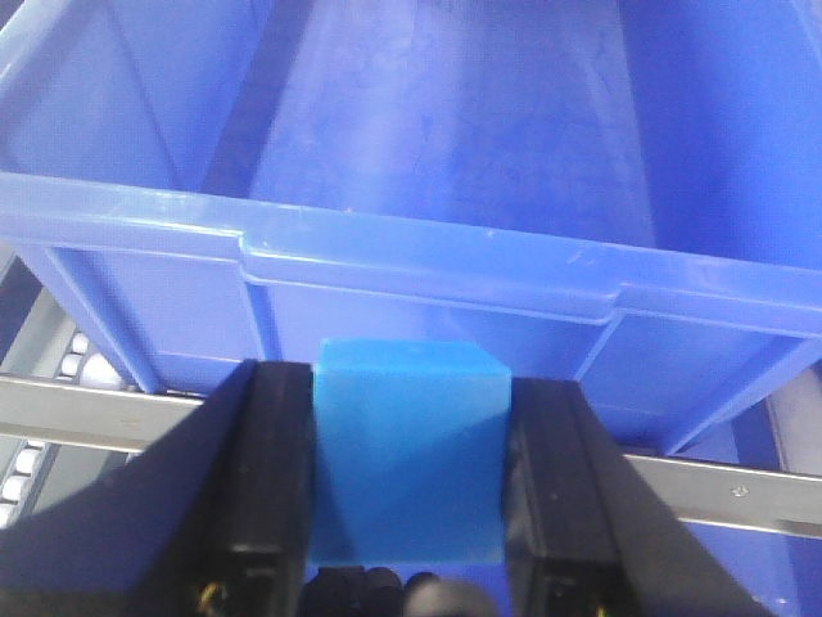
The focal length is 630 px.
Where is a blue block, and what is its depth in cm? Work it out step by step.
Pixel: (412, 414)
Endpoints: (409, 561), (413, 342)
Size in the image = √((413 - 409)² + (561 - 342)²) = 219 px
True size ≈ 3.8 cm
Distance from the camera = focal length × true size / size in the image = 630 × 3.8 / 219 = 10.9 cm
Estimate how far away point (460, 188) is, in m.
0.444
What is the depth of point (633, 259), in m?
0.207
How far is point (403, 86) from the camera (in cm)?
50.4
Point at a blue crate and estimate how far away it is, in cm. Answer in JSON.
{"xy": [574, 187], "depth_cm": 45.1}
